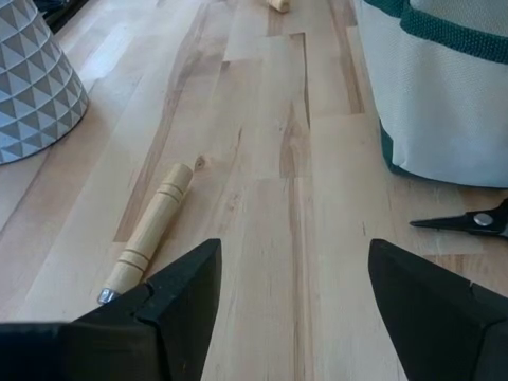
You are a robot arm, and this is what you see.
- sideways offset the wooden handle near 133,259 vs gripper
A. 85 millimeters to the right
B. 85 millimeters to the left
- B. 85 millimeters to the left
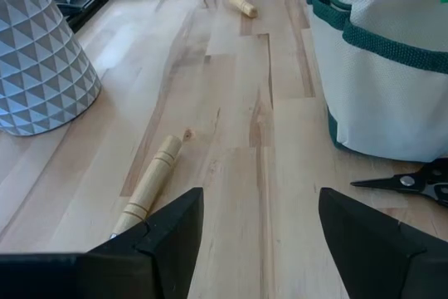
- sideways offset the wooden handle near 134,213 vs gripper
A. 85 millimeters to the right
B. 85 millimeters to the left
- B. 85 millimeters to the left
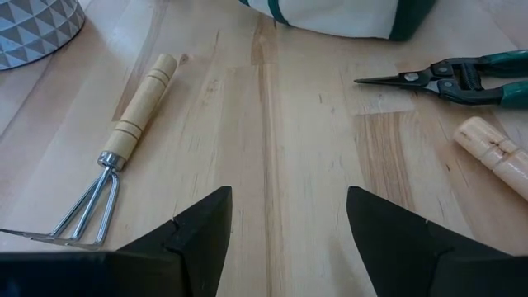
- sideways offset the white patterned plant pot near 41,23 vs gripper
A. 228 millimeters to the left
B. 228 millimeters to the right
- A. 228 millimeters to the left
